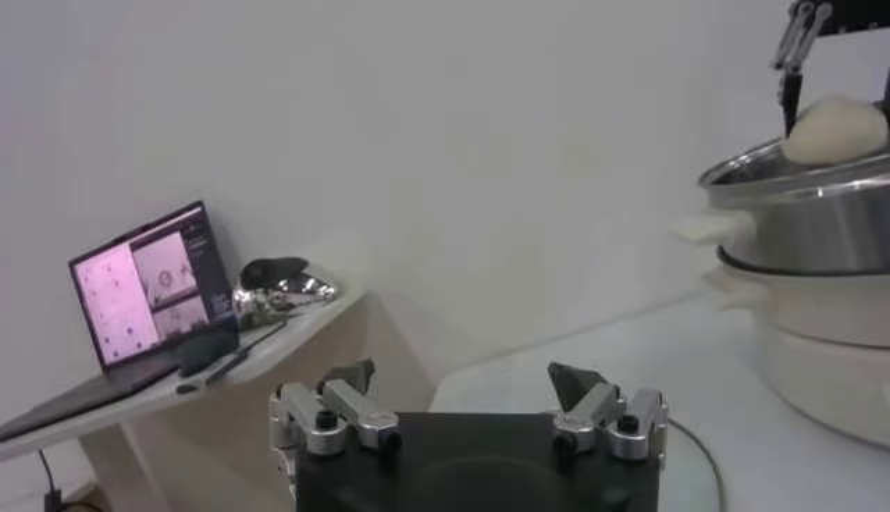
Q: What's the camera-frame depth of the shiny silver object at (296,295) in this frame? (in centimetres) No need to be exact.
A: ~79 cm
